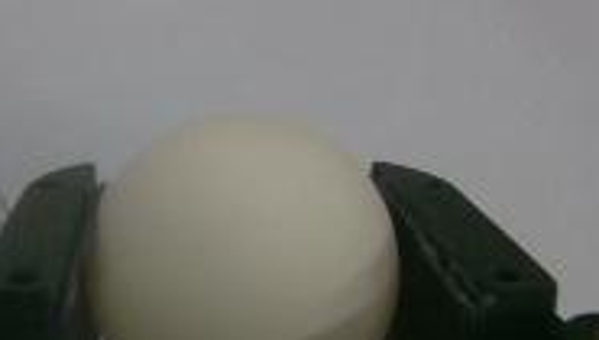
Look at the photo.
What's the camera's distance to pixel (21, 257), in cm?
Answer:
About 7.4 cm from the camera.
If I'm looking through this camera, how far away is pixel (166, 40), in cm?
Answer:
Maybe 26.4 cm.
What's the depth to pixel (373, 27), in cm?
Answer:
About 32.0 cm.
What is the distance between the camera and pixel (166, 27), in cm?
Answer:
I'd estimate 26.7 cm.
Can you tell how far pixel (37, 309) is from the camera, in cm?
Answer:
Depth: 6.8 cm.
